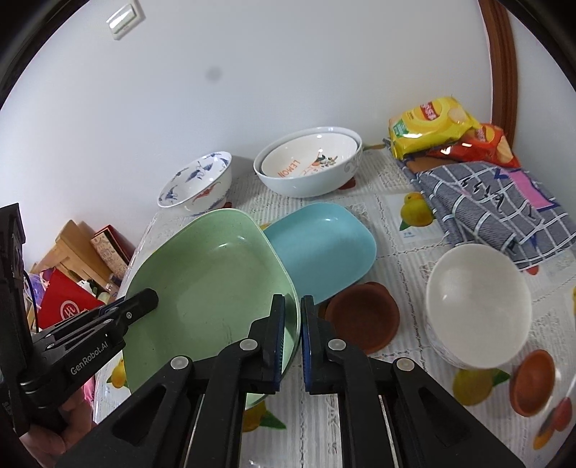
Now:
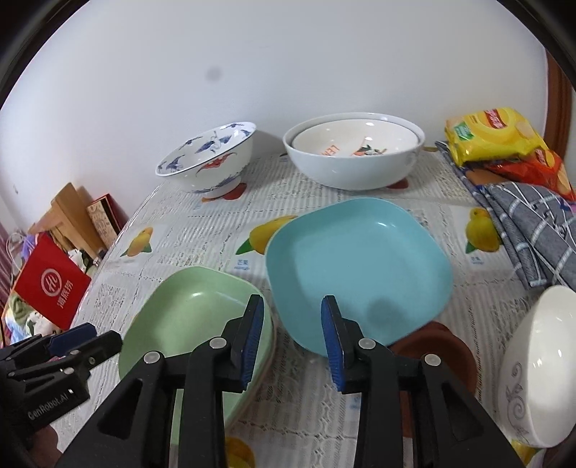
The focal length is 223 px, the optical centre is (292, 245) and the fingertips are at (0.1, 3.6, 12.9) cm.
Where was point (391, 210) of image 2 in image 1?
[334, 209]
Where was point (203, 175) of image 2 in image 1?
[198, 203]
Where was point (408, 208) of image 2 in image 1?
[351, 204]
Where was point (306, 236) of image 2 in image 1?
[278, 238]
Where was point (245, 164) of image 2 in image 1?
[228, 188]
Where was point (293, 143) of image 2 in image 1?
[262, 167]
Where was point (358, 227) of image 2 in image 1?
[313, 225]
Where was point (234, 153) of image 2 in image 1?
[219, 182]
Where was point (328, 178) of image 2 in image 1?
[291, 192]
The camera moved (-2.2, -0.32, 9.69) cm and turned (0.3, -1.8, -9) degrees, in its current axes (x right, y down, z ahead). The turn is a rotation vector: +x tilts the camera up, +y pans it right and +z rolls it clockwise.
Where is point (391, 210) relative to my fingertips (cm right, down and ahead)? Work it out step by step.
In image 1: (334, 209)
Lens distortion: too large to triangulate
Estimated depth ≈ 20.2 cm
Right of the camera ≈ 9.7 cm
Down from the camera ≈ -3.4 cm
From the fingertips = (right, down, depth) - fingertips = (9.7, -3.4, 20.2) - (0.1, 3.6, 12.9) = (9.6, -7.0, 7.3) cm
Is that point where the fingertips would close? no
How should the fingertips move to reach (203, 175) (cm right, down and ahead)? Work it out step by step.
In image 1: (198, 203)
Lens distortion: small
With the camera's turn undone = (198, 203) rotated by (-0.3, 1.8, 9) degrees = (214, 191)
Disparity in y = 191 - 175 = 16 px
Pixels from centre = 191 - 245 = -54 px
Depth = (focal length * move down - pixels from centre * move ahead) / disparity = (223 * (-0.32) - (-54) * 9.69) / 16 = (-71.36 - (-523.26)) / 16 = 451.9 / 16 = 28.2 cm
Right of the camera ≈ -12.4 cm
Down from the camera ≈ -9.8 cm
From the fingertips = (right, down, depth) - fingertips = (-12.4, -9.8, 28.2) - (0.1, 3.6, 12.9) = (-12.5, -13.4, 15.3) cm
Is that point where the fingertips would close? no
